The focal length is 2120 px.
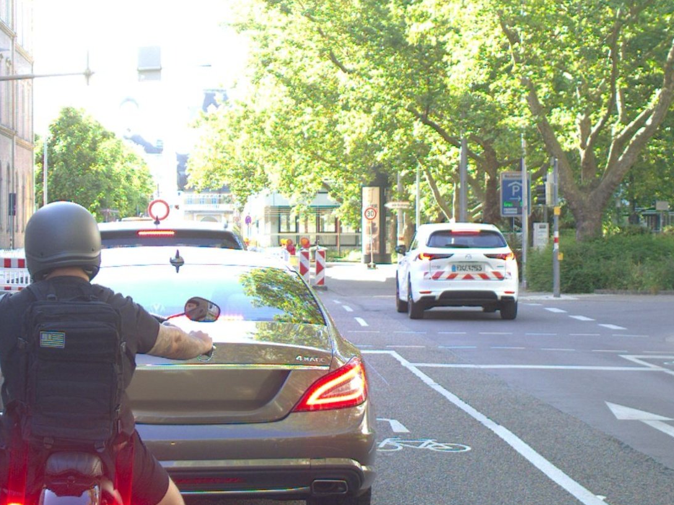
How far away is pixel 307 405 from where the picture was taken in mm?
9656

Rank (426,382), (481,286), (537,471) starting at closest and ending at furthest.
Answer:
(537,471) → (426,382) → (481,286)

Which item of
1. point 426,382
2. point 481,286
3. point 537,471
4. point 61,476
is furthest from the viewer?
point 481,286

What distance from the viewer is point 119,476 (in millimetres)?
6902

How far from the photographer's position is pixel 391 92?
73050mm

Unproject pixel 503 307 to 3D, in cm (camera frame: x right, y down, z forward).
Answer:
(285, 93, 3644)

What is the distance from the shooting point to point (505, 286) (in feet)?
120

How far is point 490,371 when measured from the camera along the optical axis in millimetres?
24105

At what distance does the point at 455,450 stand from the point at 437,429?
1523 mm

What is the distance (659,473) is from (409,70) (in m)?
56.5

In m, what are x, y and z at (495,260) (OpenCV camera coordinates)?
(2.70, 0.14, 36.43)

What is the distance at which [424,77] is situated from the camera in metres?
69.7

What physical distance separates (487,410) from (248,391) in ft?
29.2

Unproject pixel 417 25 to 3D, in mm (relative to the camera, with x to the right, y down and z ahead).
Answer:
(2644, -7368, 69586)

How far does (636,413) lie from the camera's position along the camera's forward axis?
1862 centimetres

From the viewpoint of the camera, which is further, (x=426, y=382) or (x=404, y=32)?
(x=404, y=32)

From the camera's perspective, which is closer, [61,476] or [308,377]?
[61,476]

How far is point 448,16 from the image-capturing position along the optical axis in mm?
60123

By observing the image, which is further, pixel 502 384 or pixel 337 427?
pixel 502 384

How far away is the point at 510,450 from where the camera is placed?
15090 mm

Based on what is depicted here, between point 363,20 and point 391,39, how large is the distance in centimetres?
460

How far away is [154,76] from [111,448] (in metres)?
45.3

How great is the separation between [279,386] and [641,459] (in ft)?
18.8
